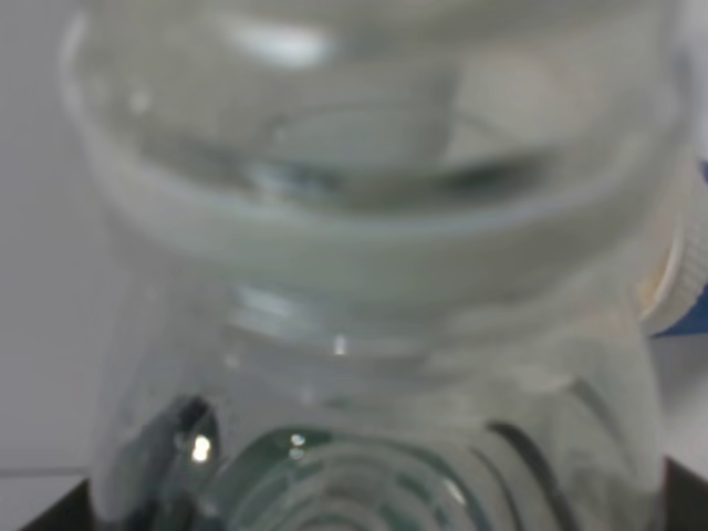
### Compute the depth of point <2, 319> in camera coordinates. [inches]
12.3 in.

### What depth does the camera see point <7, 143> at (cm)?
29.0 cm.

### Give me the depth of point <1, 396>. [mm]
323 mm.

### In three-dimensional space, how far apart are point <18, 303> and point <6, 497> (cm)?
10.5 cm.

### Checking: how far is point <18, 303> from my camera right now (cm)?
31.2 cm.

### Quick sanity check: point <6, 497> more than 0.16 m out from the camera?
Yep.

